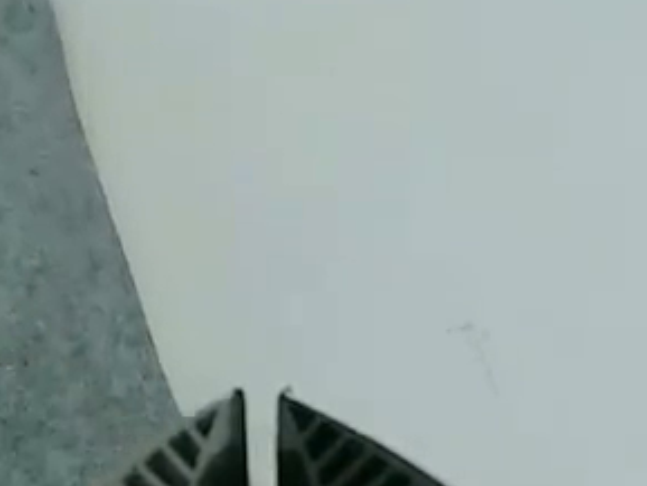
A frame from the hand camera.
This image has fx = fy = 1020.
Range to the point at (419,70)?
48.2 centimeters

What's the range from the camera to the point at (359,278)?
51.4 centimeters

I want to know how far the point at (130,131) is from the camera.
53.8 centimeters

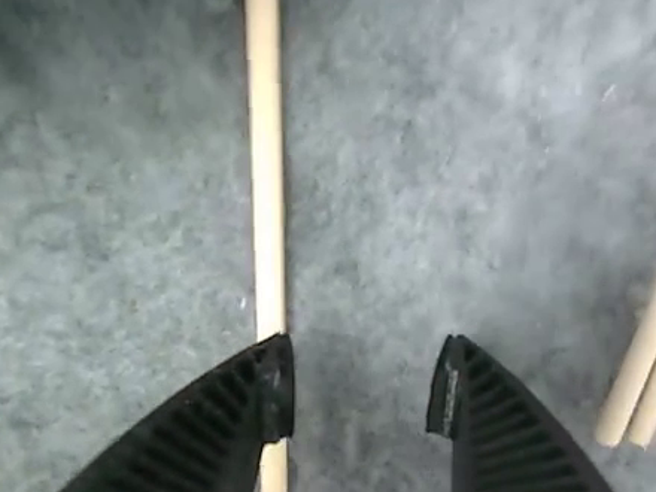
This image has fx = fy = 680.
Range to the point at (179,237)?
14.1 centimeters

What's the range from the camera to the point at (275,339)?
12.6 centimeters

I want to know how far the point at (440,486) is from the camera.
15.7 centimeters

